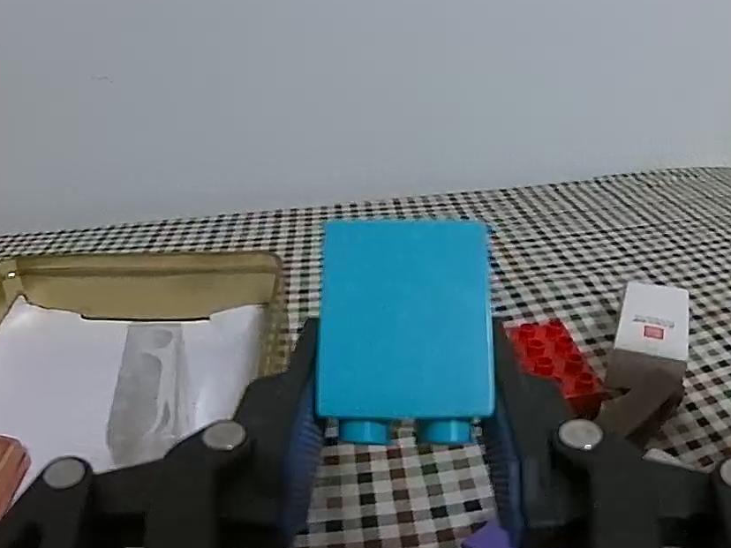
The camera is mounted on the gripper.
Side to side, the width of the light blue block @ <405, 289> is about 3.1 centimetres.
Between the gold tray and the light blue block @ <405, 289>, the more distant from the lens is the gold tray.
